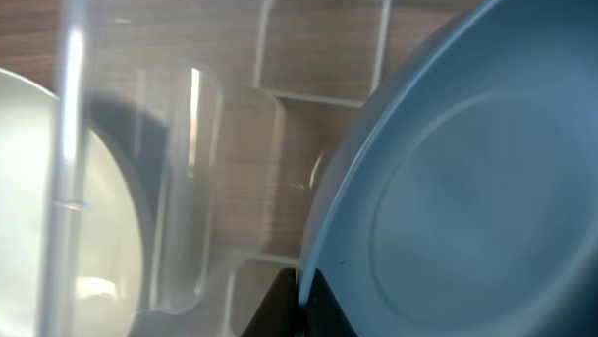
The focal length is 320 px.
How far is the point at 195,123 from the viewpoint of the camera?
212 millimetres

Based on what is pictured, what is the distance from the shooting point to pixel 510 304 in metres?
0.137

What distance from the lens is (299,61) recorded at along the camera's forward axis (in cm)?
20.5

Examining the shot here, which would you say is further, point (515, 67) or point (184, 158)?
point (184, 158)

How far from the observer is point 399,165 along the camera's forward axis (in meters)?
0.104

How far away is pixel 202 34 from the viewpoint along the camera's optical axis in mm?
209

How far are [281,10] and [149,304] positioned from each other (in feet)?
0.709

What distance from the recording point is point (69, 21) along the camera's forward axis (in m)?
0.215

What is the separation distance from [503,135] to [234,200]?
0.157 metres

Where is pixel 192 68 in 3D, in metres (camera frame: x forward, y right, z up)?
(0.210, -0.070, 0.066)

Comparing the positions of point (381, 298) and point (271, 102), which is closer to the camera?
point (381, 298)

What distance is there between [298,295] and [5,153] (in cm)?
24.8

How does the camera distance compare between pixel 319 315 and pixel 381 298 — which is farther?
pixel 381 298

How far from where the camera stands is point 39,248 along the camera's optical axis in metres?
0.223

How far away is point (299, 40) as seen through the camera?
204 mm

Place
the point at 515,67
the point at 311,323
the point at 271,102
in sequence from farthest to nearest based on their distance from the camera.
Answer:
1. the point at 271,102
2. the point at 515,67
3. the point at 311,323

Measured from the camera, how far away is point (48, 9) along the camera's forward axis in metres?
0.216

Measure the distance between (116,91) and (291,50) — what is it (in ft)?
0.395

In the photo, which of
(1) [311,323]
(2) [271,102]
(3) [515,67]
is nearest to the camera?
(1) [311,323]

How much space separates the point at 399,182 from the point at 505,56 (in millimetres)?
51

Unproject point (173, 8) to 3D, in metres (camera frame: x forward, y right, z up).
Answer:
(0.209, -0.082, 0.105)

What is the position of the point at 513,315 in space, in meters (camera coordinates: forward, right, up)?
(0.138, 0.095, -0.066)
